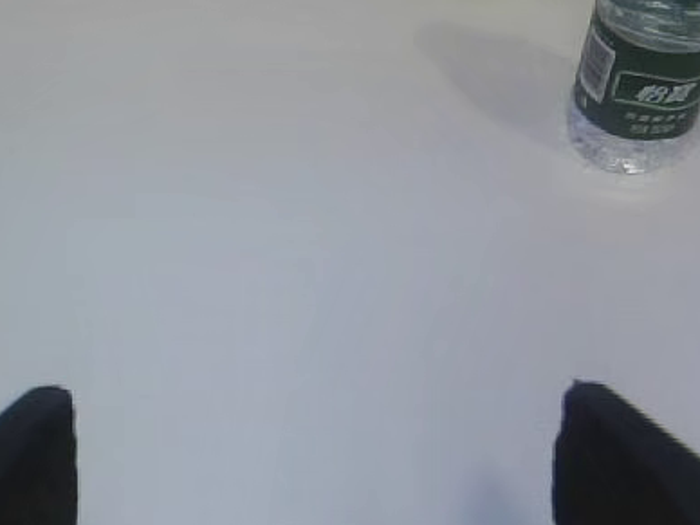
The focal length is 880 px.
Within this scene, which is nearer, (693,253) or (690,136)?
(693,253)

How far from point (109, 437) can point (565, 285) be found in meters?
0.21

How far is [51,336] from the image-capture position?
1.270ft

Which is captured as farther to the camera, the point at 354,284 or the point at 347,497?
the point at 354,284

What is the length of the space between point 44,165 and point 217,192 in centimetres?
9.3

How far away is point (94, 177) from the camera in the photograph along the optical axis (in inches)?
17.38

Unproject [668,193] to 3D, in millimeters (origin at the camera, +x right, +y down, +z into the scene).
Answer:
(152, -33, 435)

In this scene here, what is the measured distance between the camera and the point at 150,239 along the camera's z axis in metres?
0.42

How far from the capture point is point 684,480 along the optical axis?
0.10 metres

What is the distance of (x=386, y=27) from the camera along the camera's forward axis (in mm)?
508

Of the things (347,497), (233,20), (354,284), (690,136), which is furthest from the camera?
(233,20)

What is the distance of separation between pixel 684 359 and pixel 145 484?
226mm

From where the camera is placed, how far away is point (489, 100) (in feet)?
1.55

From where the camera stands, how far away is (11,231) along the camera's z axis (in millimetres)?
421

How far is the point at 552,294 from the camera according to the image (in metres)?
0.40

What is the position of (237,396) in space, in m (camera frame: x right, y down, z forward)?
(-0.047, 0.056, 0.371)

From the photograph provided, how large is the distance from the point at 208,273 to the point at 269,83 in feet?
0.42

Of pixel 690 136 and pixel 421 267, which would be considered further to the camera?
pixel 690 136

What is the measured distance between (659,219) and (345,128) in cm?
15.8

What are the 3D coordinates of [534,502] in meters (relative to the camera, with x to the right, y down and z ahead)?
(0.069, 0.090, 0.346)

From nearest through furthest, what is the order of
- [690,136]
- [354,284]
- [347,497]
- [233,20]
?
[347,497], [354,284], [690,136], [233,20]

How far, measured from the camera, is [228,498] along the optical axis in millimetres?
345

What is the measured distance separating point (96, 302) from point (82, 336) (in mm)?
18
